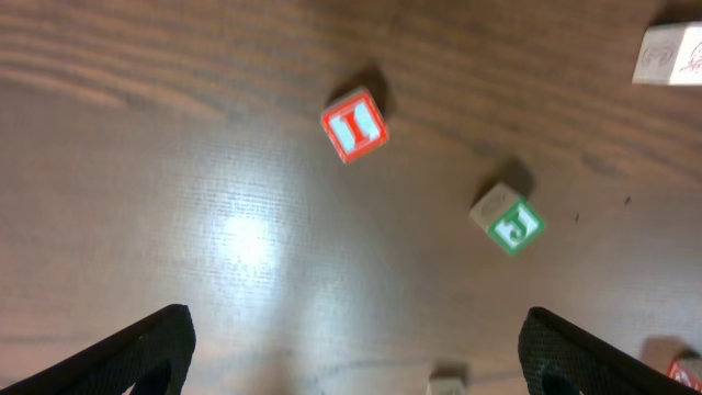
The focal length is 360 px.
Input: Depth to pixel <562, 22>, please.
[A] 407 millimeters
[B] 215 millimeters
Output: B
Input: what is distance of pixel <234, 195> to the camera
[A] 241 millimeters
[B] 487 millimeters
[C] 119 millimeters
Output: A
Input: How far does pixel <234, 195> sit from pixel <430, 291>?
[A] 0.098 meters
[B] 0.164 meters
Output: B
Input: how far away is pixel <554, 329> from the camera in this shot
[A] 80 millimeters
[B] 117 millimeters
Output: A
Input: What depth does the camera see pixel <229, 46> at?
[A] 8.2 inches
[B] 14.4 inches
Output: A
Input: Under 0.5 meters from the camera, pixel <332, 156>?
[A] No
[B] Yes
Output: B
